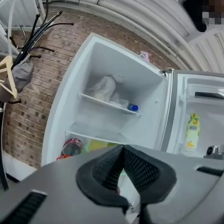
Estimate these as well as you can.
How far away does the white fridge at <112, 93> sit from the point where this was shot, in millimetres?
615

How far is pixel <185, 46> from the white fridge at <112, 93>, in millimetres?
1554

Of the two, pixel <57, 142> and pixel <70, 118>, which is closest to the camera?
pixel <57, 142>

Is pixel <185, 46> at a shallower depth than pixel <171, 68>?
nope

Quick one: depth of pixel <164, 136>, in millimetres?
320

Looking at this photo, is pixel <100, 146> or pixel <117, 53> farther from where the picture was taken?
pixel <100, 146>

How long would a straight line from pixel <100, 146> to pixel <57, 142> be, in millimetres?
257

